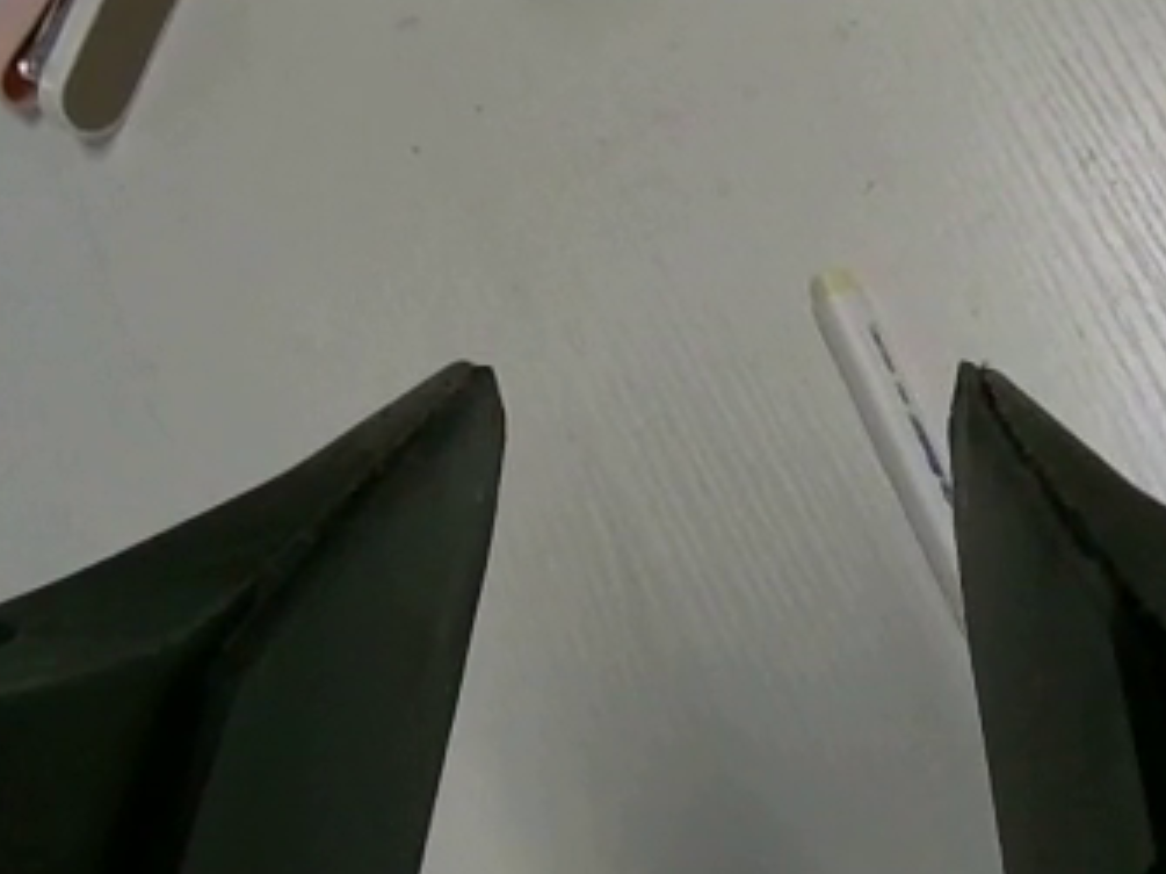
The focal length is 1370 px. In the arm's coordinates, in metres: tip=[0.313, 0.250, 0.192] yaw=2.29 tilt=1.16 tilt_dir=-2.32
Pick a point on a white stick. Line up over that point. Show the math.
White stick: pixel (892, 419)
Where the gripper would land: (919, 509)
Gap right in the picture ≈ -0.006 m
Gap up in the picture ≈ 0.020 m
Picture right, in the arm's axes = (cos(yaw), sin(yaw)) = (cos(2.29), sin(2.29)) = (-0.659, 0.752)
Picture up, in the arm's axes = (-sin(yaw), cos(yaw)) = (-0.752, -0.659)
Move = gap right · picture right + gap up · picture up = -0.006 · (-0.659, 0.752) + 0.020 · (-0.752, -0.659) = (-0.011, -0.018) m
Goal = tip + move = (0.313, 0.250) + (-0.011, -0.018) = (0.302, 0.232) m
Distance to move = √((-0.011)² + (-0.018)²) = 0.021 m
Already lined up (within 0.02 m)? 0.021 ≥ 0.02, so no
